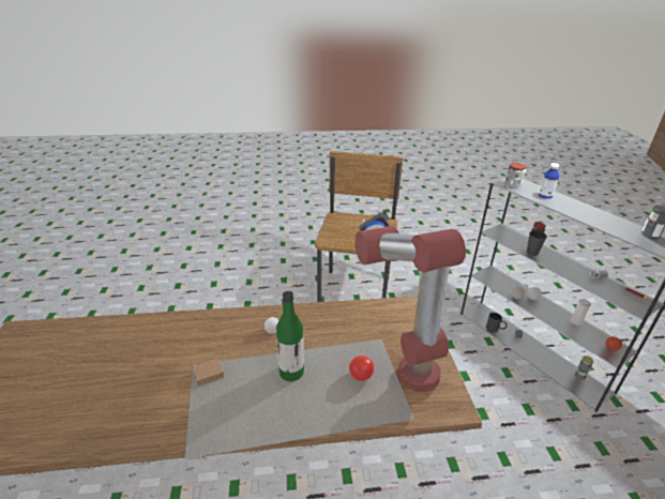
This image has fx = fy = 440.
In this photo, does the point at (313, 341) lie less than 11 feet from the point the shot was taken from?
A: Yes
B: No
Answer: A
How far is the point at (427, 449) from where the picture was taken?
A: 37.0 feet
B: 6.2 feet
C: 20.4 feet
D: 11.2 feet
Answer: B
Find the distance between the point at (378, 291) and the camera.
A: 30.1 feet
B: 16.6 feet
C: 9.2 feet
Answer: C
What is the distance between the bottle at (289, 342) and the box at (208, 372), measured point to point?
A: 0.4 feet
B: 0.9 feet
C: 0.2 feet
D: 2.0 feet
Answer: B
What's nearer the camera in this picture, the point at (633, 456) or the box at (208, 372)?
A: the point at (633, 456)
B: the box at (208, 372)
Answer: B
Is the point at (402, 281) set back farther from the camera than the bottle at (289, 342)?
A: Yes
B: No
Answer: A
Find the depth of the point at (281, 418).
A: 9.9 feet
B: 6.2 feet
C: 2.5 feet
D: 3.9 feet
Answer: D
